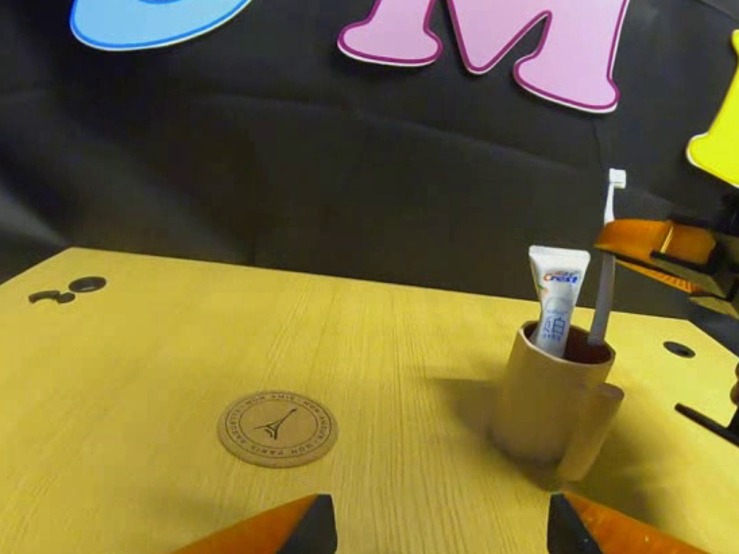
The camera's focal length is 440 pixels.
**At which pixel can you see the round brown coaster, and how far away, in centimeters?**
<277, 427>, 30.3 centimetres

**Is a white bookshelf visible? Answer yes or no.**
No.

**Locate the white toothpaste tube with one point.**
<557, 298>

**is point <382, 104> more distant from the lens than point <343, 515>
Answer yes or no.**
Yes.

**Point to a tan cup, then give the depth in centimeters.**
<546, 409>, 26.6 centimetres

